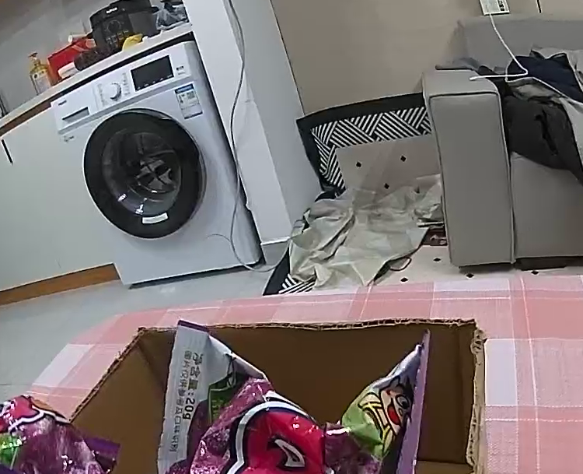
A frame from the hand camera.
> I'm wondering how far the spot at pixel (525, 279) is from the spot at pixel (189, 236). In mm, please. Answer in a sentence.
The actual distance between the spot at pixel (189, 236) and the spot at pixel (525, 279) is close to 1712 millimeters.
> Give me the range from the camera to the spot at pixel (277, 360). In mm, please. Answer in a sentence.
From where the picture was taken, the spot at pixel (277, 360) is about 290 millimeters away.
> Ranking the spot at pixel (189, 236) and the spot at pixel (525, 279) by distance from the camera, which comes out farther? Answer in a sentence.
Between the spot at pixel (189, 236) and the spot at pixel (525, 279), the one lying at greater depth is the spot at pixel (189, 236).
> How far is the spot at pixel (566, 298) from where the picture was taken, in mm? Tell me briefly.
The spot at pixel (566, 298) sits 438 millimeters from the camera.
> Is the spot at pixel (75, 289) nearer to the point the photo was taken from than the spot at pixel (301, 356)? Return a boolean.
False
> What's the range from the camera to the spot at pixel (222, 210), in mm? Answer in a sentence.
The distance between the lens and the spot at pixel (222, 210) is 1959 millimeters.
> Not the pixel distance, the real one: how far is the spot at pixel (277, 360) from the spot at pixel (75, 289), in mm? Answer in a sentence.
The distance separating the spot at pixel (277, 360) and the spot at pixel (75, 289) is roughly 2496 millimeters.
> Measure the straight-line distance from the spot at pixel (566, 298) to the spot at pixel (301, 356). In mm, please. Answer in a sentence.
The real-world distance between the spot at pixel (566, 298) and the spot at pixel (301, 356) is approximately 321 millimeters.
